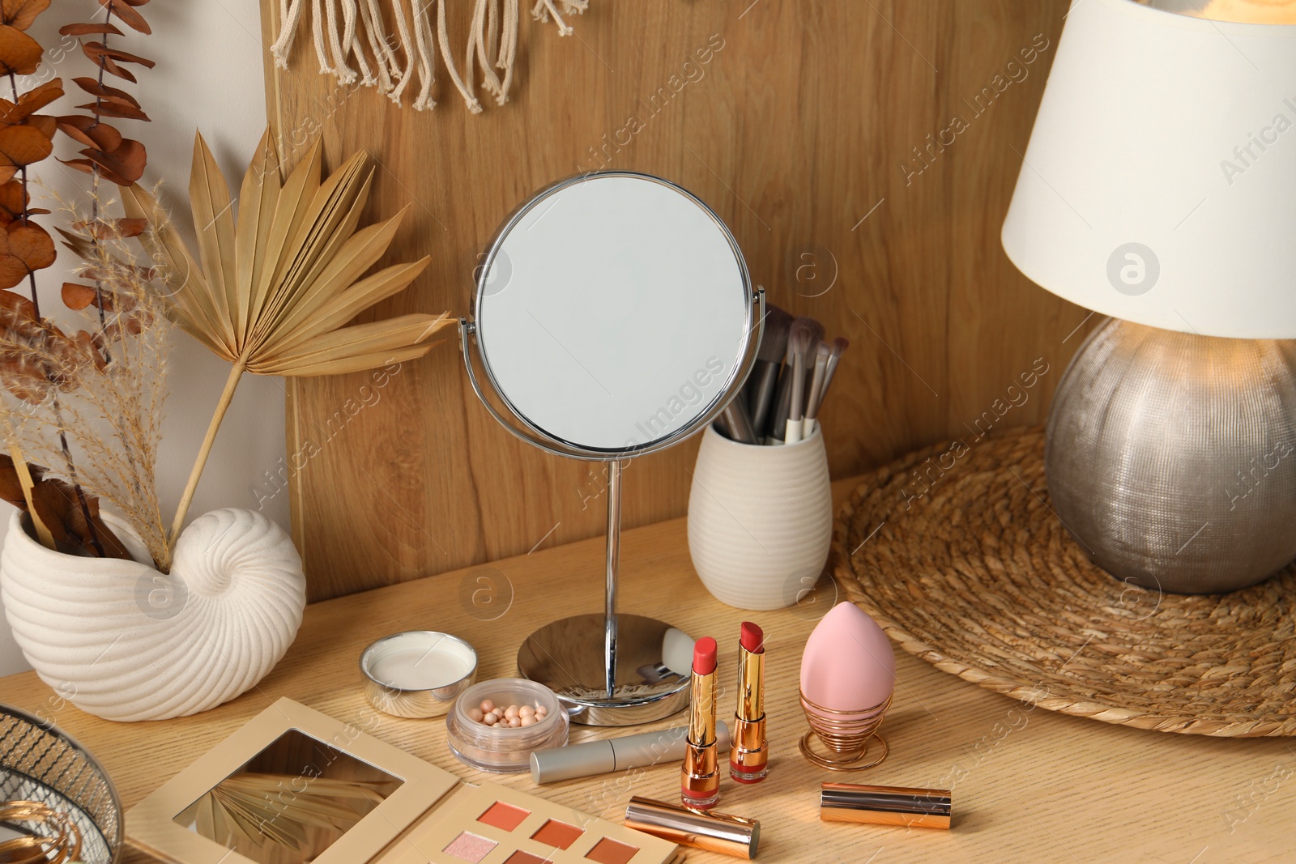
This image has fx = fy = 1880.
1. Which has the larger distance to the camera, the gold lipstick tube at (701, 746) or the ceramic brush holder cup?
The ceramic brush holder cup
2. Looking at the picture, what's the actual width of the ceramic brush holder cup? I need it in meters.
About 0.090 m
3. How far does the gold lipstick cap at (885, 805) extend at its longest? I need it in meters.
About 0.063 m
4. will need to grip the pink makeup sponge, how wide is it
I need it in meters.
About 0.045 m
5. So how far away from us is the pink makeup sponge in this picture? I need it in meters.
About 0.909 m
